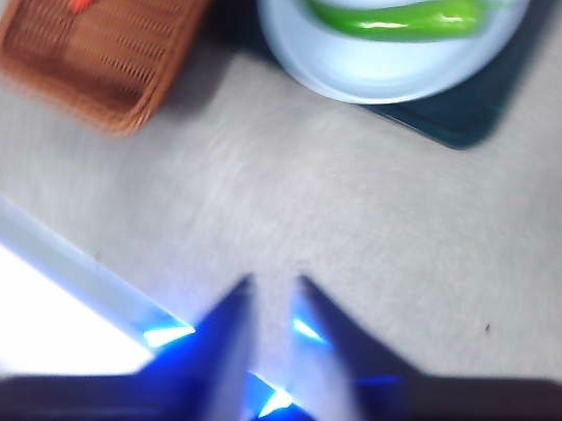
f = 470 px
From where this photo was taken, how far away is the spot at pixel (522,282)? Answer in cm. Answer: 34.6 cm.
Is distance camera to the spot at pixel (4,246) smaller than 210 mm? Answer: No.
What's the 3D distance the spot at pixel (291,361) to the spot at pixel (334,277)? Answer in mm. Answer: 79 mm.
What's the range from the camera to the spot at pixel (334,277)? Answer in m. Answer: 0.387 m.
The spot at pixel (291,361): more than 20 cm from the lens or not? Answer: Yes.
